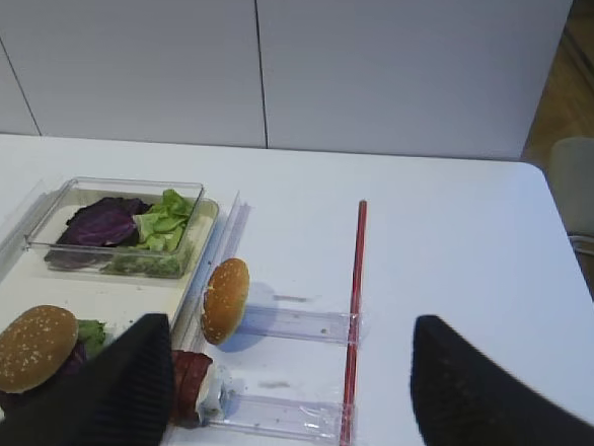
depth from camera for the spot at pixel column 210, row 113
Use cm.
79.0 cm
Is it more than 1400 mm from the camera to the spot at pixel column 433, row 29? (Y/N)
N
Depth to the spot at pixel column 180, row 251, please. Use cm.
60.5 cm
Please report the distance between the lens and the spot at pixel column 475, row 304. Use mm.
574 mm
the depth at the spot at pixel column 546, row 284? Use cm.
59.4 cm
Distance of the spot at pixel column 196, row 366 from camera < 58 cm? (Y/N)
Y
